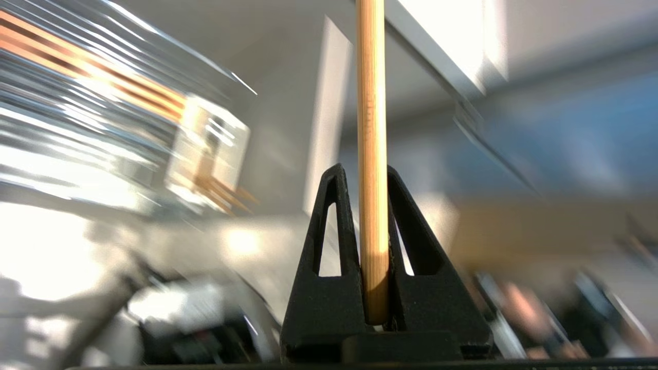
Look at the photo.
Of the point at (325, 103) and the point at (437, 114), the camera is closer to the point at (325, 103).
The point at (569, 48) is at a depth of 61.5 cm.
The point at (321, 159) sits 42.3 cm from the camera.
